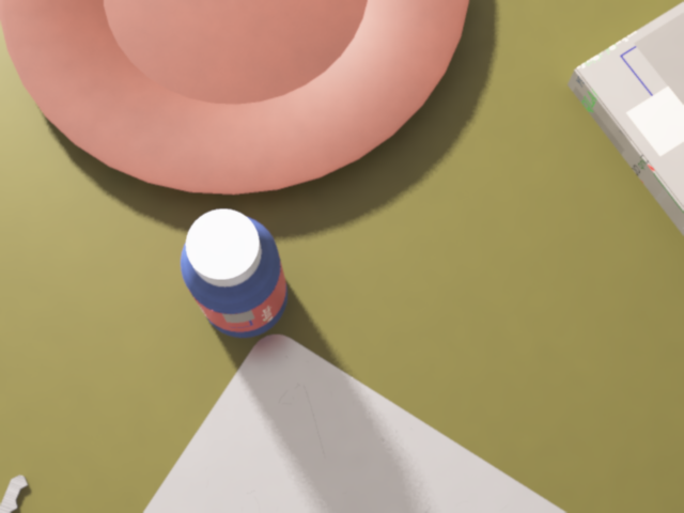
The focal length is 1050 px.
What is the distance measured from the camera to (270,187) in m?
0.52

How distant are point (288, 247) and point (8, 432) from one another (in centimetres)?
16.2

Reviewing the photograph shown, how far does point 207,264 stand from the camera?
431 mm

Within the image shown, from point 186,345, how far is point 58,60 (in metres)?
0.16

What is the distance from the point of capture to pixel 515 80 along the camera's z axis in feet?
1.80

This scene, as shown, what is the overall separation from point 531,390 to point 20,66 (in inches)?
12.02

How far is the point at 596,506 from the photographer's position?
19.35 inches

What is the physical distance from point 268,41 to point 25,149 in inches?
5.45

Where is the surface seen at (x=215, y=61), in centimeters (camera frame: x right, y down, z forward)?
(-6.6, -10.2, 55.0)

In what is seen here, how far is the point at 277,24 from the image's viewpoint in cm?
55.6

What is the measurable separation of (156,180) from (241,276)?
0.366 ft

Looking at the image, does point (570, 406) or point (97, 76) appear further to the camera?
point (97, 76)

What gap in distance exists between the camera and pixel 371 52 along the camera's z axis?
546mm

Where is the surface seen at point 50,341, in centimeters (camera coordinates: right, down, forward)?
(-14.3, 4.2, 51.5)

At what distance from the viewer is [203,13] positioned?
1.831 feet

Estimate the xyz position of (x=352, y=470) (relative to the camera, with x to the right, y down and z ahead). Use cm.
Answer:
(0.5, 10.1, 49.6)

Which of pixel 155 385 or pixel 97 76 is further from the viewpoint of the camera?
pixel 97 76

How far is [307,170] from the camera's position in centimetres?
52.3

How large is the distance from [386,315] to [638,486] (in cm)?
14.4

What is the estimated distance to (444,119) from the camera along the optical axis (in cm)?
54.5
